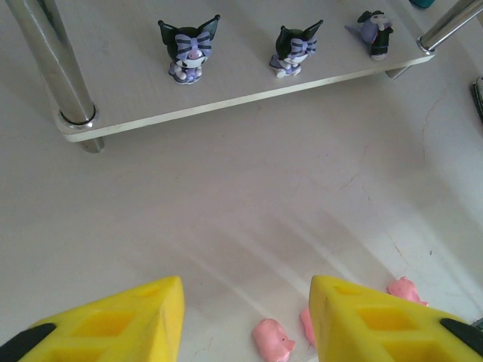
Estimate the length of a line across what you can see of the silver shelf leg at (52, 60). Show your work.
Physical size ≈ 2.3 cm
Endpoints: (39, 67), (72, 52)
Apparent size = √((72 − 39)² + (67 − 52)²) = 36 px
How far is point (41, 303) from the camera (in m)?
0.261
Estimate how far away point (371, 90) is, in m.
0.457
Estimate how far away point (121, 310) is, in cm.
7.1
